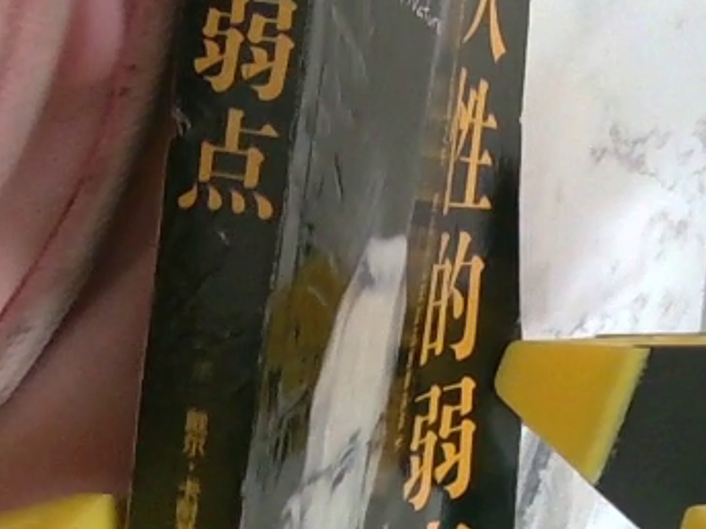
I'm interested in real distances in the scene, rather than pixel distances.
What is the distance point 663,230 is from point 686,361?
0.845 ft

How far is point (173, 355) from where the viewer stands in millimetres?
90

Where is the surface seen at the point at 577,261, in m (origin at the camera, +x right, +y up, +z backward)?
(0.086, 0.001, -0.303)

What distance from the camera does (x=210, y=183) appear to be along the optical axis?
0.089 metres

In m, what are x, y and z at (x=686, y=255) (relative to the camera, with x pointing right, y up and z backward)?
(0.182, 0.005, -0.432)

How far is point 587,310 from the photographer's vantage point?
320 millimetres

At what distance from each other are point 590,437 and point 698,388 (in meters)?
0.023

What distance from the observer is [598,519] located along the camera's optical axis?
366 mm

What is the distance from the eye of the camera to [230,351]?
9.0 cm

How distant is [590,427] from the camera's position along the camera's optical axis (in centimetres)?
14.9

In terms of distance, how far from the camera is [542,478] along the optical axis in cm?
30.0

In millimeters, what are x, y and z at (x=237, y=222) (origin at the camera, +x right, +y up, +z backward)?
(-13, 5, -89)

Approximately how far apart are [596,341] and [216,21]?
0.104 m

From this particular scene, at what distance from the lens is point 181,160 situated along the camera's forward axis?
0.090 meters

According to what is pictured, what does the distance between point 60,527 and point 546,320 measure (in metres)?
0.228

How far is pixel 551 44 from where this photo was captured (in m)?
0.256

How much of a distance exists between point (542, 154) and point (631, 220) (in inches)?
4.14
